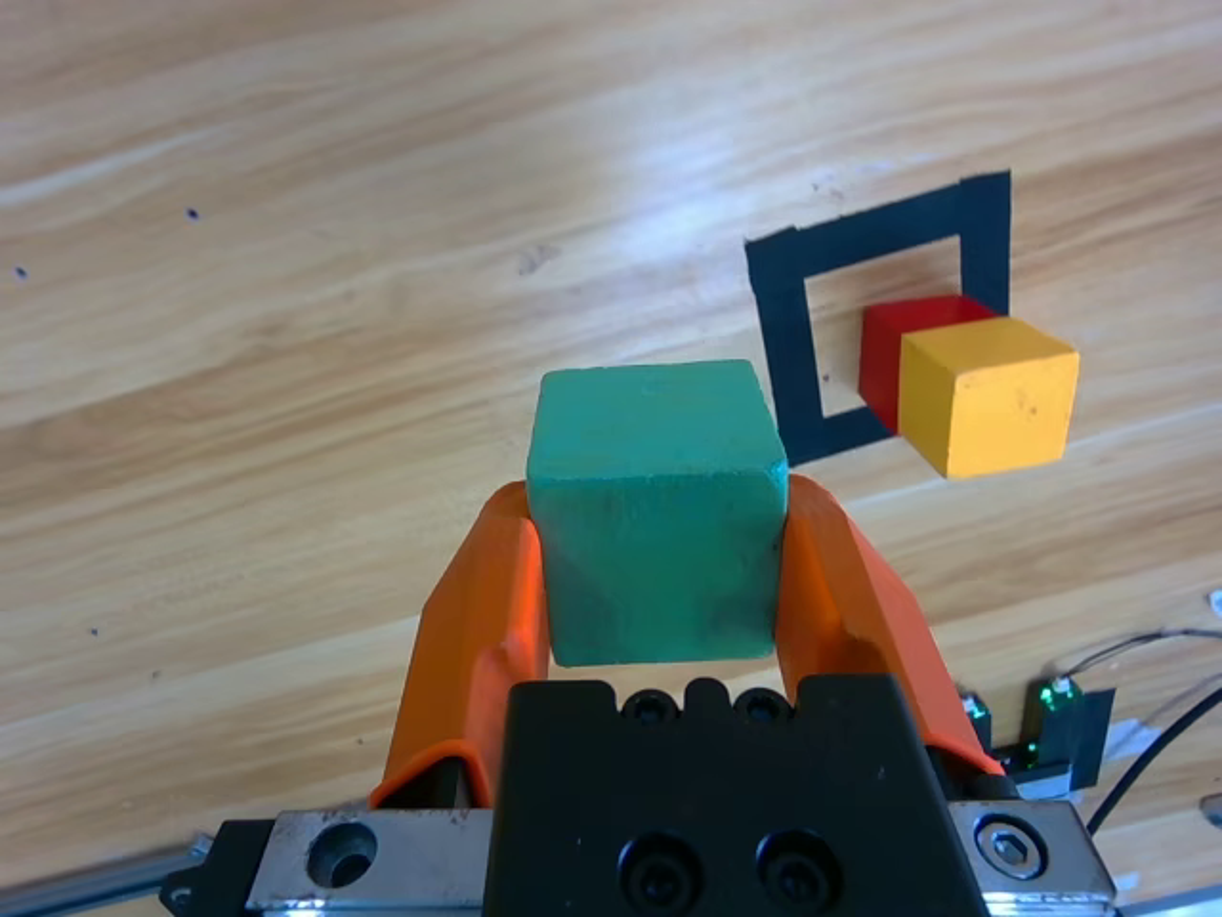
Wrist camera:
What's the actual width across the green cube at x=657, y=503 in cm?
~4.3 centimetres
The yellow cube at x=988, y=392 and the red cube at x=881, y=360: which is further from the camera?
the red cube
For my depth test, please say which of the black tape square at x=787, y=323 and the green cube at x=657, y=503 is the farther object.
the black tape square
